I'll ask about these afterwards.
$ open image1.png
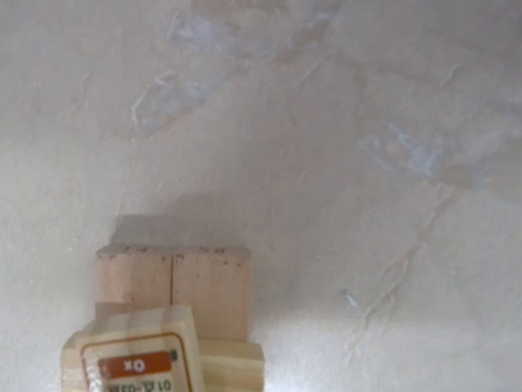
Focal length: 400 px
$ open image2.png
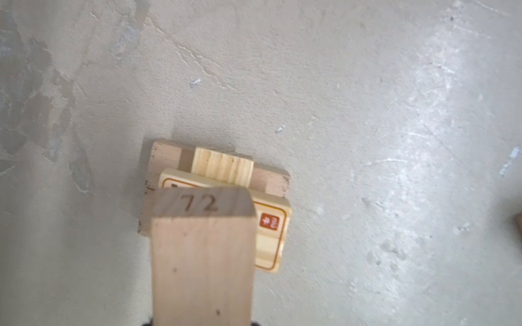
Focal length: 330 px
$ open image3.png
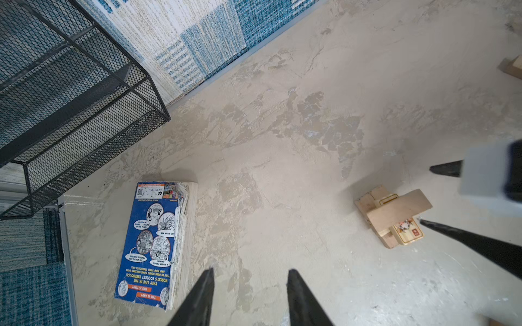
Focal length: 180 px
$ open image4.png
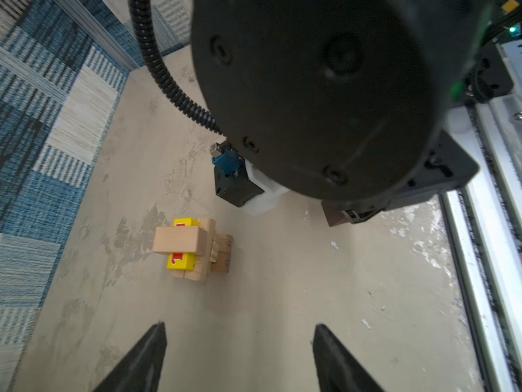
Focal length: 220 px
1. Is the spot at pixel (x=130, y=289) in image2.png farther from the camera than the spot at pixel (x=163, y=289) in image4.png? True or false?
false
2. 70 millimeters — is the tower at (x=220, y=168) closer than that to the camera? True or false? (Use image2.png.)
false
